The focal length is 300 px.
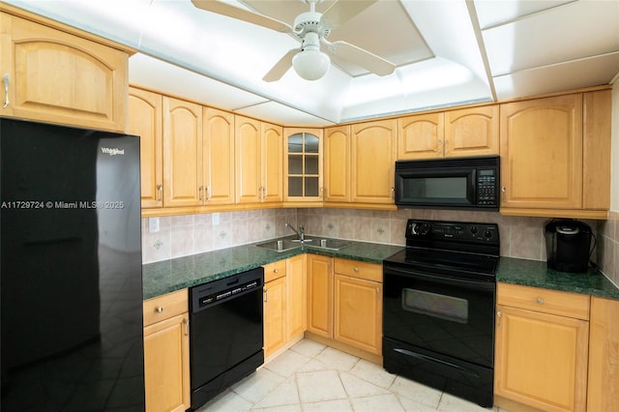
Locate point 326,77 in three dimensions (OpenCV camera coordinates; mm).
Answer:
(140, -1058, 2469)

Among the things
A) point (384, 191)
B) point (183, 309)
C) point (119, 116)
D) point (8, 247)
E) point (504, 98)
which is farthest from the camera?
point (384, 191)

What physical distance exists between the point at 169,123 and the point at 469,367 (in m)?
2.68

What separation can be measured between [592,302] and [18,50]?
303 cm

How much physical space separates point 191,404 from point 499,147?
278cm

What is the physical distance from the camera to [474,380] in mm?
2061

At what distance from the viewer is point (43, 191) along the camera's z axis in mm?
1106

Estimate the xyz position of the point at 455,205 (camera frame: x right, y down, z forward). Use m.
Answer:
(1.15, 0.00, 2.36)

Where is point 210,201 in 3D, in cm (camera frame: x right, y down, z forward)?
(-78, -3, 236)

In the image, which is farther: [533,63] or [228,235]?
[228,235]

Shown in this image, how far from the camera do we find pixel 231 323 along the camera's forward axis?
2.11m

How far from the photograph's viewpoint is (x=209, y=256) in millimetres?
2500

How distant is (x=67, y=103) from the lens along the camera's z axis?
1.24 m

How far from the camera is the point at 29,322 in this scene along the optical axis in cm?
109

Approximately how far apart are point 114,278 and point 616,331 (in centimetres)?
260

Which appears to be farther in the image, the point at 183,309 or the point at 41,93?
the point at 183,309

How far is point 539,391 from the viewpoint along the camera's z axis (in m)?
1.89

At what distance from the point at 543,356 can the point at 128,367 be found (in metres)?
2.37

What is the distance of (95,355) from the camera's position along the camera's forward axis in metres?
1.27

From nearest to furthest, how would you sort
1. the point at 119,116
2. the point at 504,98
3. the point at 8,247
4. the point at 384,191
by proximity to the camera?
the point at 8,247
the point at 119,116
the point at 504,98
the point at 384,191

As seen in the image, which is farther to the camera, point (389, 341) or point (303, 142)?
point (303, 142)

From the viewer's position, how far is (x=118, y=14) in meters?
1.33

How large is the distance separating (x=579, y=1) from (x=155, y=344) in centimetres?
251
